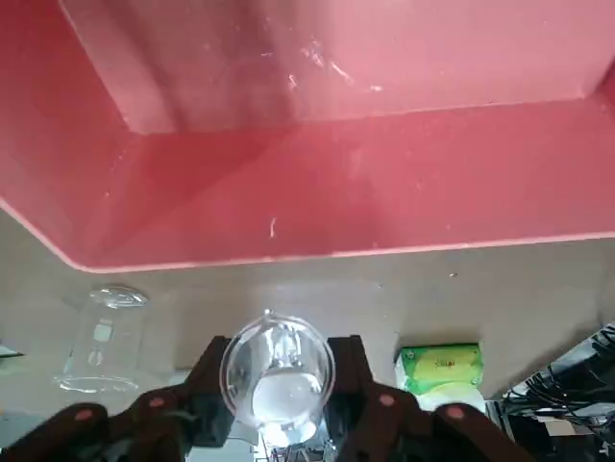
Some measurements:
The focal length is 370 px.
Could you estimate how far point <34, 141> is from the camera? No need to be exact. Answer in a sentence. It's roughly 16cm from the lens.
What depth does the camera see point <366, 301> at? No need to be exact. Answer in a sentence. Its depth is about 47cm.
For the log: distance between point <594, 243> and point <577, 356>? No need to be exact. Tell me briefly. 45cm or so.
If I'm looking through this camera, how far away is point <550, 26>? No need to be exact. Answer in a sentence. Its depth is about 20cm.
